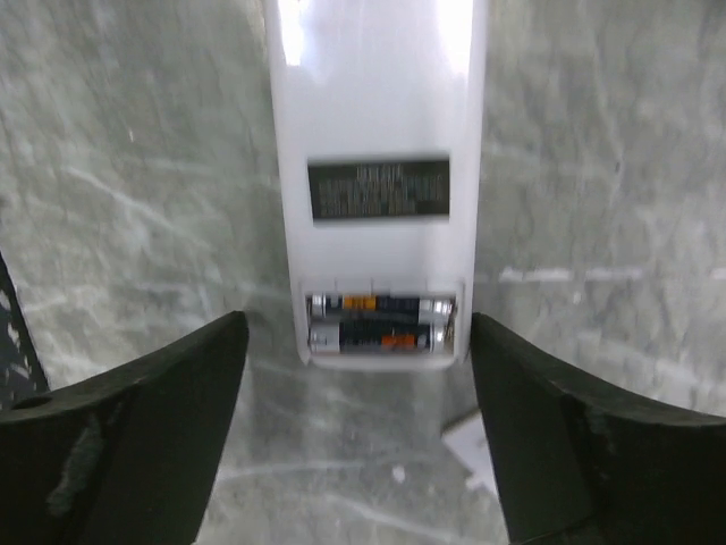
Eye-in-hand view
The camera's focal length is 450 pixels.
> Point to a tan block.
not in the image
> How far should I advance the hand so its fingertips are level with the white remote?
~20 mm
